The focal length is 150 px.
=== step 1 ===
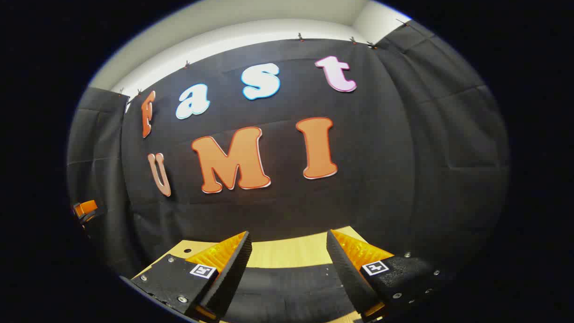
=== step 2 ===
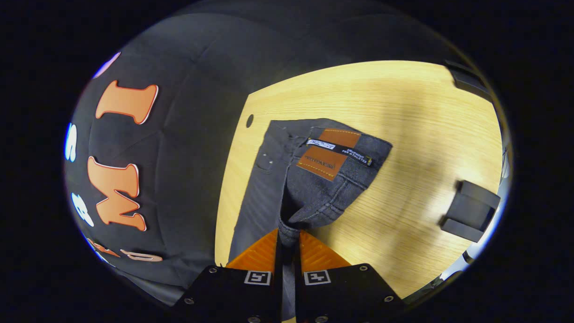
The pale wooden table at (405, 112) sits 13.8 cm from the camera.
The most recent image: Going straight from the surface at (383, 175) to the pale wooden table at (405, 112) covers 10.0 cm.
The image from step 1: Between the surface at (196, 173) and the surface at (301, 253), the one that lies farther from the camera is the surface at (196, 173).
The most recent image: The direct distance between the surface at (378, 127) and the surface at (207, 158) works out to 58.3 cm.
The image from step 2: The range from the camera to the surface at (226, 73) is 47.3 cm.
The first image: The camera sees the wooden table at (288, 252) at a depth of 59.6 cm.
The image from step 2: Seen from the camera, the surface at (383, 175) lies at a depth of 15.5 cm.
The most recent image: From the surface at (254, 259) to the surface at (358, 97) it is 25.9 cm.
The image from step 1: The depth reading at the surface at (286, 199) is 68.3 cm.
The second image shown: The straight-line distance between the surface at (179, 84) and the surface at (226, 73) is 19.7 cm.
